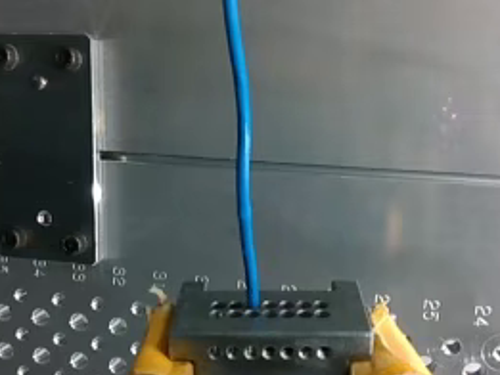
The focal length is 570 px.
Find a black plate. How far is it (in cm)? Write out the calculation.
Location: (46, 148)
Endpoints: (43, 35), (43, 259)
Size in pixels = 259 - 35 = 224 px
Actual size ≈ 9.8 cm
Distance = focal length * actual size / size in pixels = 570 * 9.8 / 224 = 24.9 cm
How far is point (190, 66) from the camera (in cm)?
23.9
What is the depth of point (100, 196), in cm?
25.8
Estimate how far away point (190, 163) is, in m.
0.248
